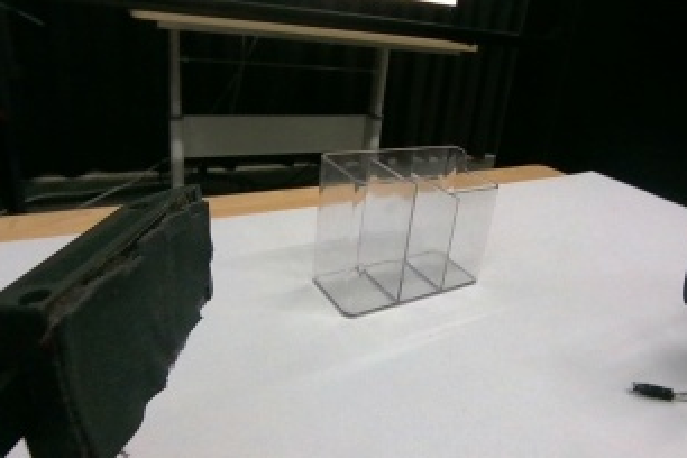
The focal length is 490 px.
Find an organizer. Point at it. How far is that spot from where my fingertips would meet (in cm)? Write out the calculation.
Where the fingertips would meet: pixel (443, 221), depth ≈ 11.4 cm
Organizer: pixel (407, 205), depth ≈ 33.0 cm
Forward = object depth - fingertip depth = 33.0 - 11.4 = 21.6 cm
Right of the fingertips ≈ -0.6 cm
Down from the fingertips ≈ 0.4 cm
Total distance = sqrt(forward^2 + right^2 + down^2) = sqrt(21.6^2 + (-0.6)^2 + 0.4^2) = 21.6 cm
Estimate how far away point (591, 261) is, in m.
0.474
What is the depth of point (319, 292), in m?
0.363
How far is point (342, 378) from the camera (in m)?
0.284
